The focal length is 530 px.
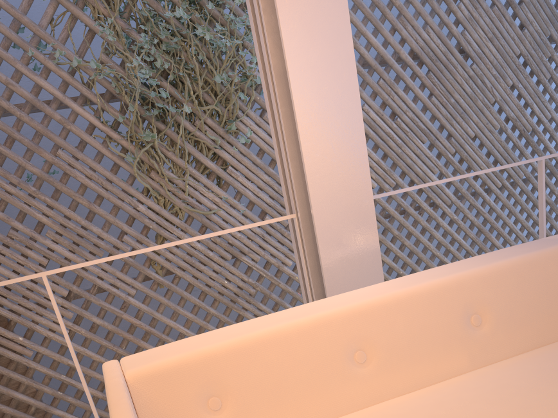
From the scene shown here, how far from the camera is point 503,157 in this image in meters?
3.64

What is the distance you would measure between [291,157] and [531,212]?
2.94 m

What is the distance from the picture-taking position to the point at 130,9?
9.04 feet

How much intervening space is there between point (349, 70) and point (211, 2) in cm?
180

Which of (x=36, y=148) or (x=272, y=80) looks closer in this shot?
(x=272, y=80)

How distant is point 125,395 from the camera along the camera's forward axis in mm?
612

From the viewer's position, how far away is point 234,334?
0.80 meters

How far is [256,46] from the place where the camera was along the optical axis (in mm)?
1348

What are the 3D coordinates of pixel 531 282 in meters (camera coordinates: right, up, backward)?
(0.44, -0.12, -0.93)

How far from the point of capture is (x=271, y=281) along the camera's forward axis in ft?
9.48

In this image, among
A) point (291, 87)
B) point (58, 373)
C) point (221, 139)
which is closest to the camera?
point (291, 87)

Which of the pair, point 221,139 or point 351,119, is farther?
point 221,139

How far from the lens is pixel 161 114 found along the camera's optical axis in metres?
2.72

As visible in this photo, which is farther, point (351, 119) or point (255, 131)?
point (255, 131)

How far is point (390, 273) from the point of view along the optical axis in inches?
129

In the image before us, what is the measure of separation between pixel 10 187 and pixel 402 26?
2.15 meters

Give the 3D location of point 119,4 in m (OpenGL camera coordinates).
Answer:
(-0.66, 0.79, -2.71)

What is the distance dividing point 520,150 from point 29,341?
311cm

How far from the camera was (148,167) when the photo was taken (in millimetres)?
2672

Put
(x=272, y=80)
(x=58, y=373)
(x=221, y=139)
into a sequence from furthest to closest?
(x=221, y=139) → (x=58, y=373) → (x=272, y=80)

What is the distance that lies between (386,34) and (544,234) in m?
1.94

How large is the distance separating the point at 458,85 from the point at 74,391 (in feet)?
10.5

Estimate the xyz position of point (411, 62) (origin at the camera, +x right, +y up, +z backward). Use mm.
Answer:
(711, 726, -3327)
